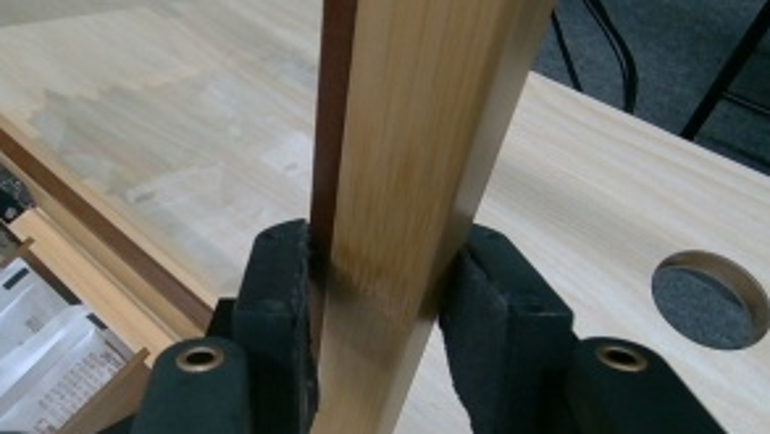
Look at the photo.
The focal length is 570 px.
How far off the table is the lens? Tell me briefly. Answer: The camera is at 0.249 metres.
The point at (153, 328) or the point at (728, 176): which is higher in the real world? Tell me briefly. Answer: It's the point at (153, 328).
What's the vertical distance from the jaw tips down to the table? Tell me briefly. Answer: The tips are 0.149 metres up.
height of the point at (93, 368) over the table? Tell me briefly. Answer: It's 0.058 metres up.
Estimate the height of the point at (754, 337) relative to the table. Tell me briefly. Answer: Its height is 0.000 metres.
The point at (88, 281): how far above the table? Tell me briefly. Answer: It's 0.075 metres up.
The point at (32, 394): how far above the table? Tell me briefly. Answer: It's 0.064 metres up.
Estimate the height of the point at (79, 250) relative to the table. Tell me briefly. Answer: Its height is 0.075 metres.
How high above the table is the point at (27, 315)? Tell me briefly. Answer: It's 0.059 metres up.
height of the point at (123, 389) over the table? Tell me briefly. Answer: Its height is 0.069 metres.
